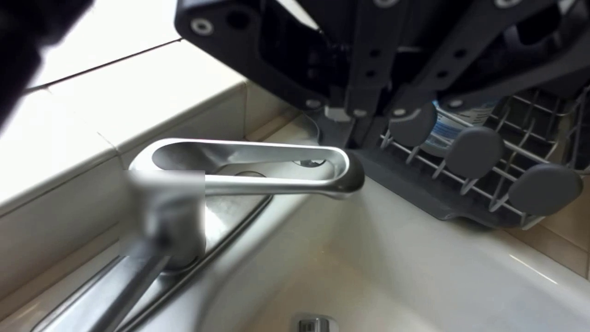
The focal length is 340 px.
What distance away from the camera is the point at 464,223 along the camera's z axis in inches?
14.57

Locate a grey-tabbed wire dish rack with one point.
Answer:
(476,151)

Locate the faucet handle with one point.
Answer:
[276,186]
